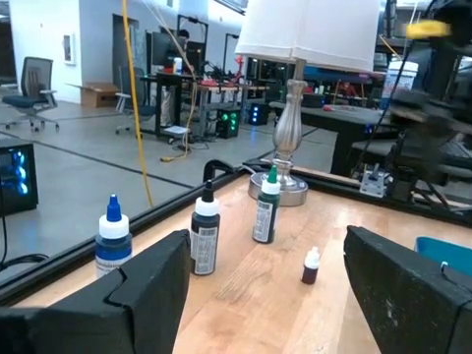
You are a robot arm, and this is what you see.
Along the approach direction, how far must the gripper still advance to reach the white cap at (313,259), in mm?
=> 256 mm
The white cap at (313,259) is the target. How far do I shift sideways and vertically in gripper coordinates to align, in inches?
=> 3.5 in right, then 7.1 in down
